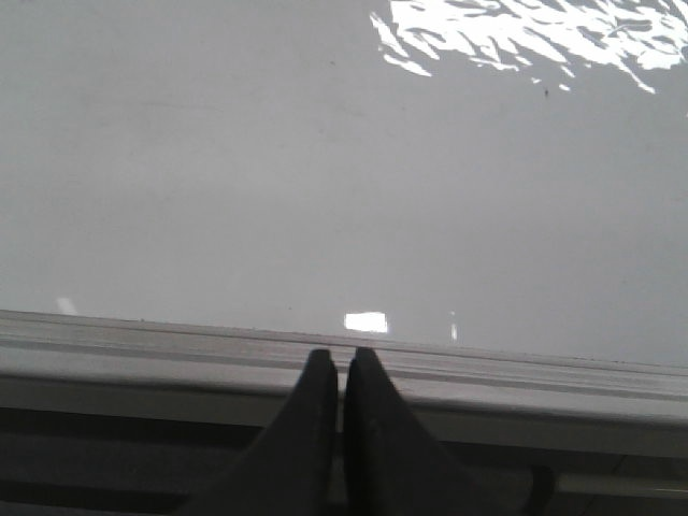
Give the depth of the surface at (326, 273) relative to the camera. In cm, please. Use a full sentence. The z-distance from the camera to the surface at (326, 273) is 17.9 centimeters.
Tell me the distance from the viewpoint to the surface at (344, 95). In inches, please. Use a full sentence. Relative to the camera, the surface at (344, 95) sits at a depth of 7.3 inches.
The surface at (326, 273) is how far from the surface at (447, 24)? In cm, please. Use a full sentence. Taking depth into account, the surface at (447, 24) and the surface at (326, 273) are 9.8 centimeters apart.
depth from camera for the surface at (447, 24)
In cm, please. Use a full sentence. The z-distance from the camera to the surface at (447, 24) is 18.9 centimeters.
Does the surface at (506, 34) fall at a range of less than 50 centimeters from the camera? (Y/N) Y
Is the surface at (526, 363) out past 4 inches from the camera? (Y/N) Y
